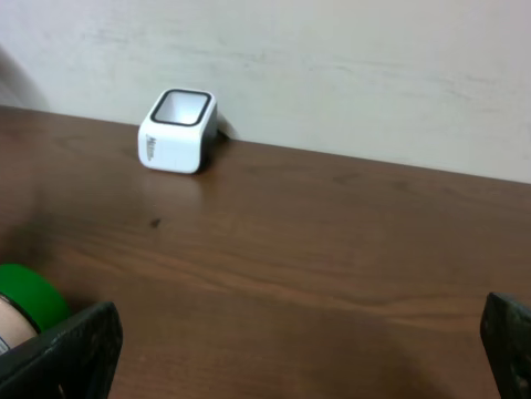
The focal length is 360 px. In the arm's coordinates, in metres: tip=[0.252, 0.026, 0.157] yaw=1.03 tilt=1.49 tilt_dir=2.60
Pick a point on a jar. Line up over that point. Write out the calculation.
Jar: at (8, 306)
Spot straight below the gripper: below the picture
Gap right in the picture ~ -0.166 m
Gap up in the picture ~ 0.088 m
Picture right, in the arm's axes = (cos(yaw), sin(yaw)) = (cos(1.03), sin(1.03)) = (0.515, 0.857)
Picture up, in the arm's axes = (-sin(yaw), cos(yaw)) = (-0.857, 0.515)
Move = gap right * picture right + gap up * picture up = -0.166 * (0.515, 0.857) + 0.088 * (-0.857, 0.515) = (-0.161, -0.097) m
Target = tip + move = (0.252, 0.026) + (-0.161, -0.097) = (0.091, -0.071) m
Distance to move = sqrt((-0.161)**2 + (-0.097)**2) = 0.188 m
Lined up already (within 0.02 m)? 0.188 >= 0.02, so no
